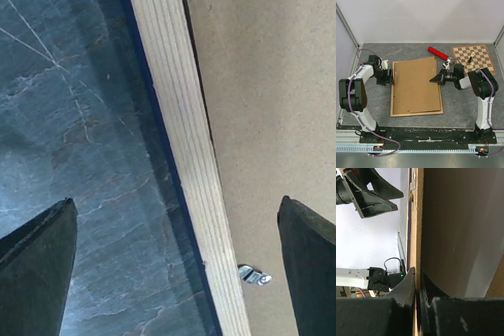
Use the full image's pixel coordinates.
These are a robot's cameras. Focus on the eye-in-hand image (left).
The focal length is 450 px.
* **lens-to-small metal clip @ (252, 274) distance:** 22.1 cm
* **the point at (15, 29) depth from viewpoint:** 13.9 cm
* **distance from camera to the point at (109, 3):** 14.4 cm
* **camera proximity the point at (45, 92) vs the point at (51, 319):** the point at (51, 319)
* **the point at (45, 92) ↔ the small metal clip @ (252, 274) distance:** 13.3 cm
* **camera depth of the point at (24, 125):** 15.7 cm
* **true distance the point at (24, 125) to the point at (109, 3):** 5.1 cm
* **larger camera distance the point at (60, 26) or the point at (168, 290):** the point at (168, 290)
